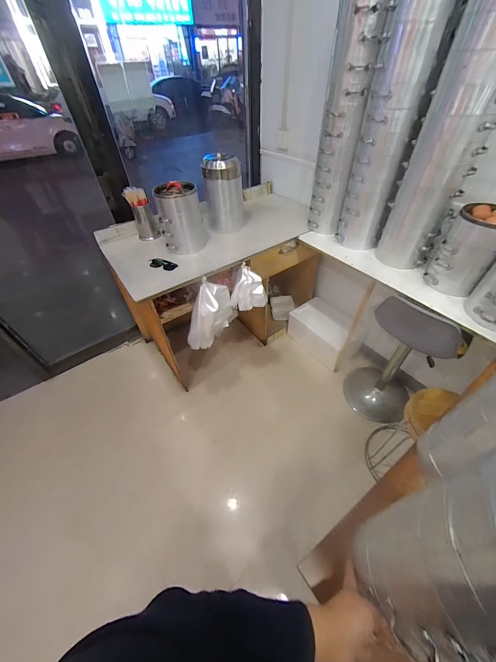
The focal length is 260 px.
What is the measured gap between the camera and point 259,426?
131.8 cm

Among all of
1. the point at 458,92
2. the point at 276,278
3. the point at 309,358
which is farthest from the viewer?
the point at 276,278

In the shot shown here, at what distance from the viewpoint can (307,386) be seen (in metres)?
1.40

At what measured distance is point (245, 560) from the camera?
3.417 ft

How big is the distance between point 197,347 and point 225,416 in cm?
44.7

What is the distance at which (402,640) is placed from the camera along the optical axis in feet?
1.21

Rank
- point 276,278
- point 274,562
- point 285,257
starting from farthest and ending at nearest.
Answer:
point 276,278, point 285,257, point 274,562

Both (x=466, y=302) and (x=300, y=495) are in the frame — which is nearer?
(x=466, y=302)

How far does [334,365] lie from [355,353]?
174mm

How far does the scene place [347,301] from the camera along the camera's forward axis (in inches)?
63.55

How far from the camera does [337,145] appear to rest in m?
1.09

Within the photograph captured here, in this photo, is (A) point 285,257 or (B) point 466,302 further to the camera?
(A) point 285,257

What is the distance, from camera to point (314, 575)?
501mm

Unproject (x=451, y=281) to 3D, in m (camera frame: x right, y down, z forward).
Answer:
(0.739, -0.179, 0.933)

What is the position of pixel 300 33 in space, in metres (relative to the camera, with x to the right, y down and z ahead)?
(0.254, -1.429, 1.233)

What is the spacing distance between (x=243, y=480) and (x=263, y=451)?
160 mm

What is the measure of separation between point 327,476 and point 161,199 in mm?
1454

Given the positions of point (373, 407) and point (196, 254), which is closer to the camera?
point (196, 254)

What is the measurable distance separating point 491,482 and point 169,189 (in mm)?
1299

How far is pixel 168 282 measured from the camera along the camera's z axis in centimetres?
116.3

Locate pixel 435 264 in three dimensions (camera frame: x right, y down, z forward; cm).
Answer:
(69.9, -24.8, 95.8)

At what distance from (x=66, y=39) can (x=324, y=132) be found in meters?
1.19

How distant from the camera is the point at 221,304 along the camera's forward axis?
124.0 cm
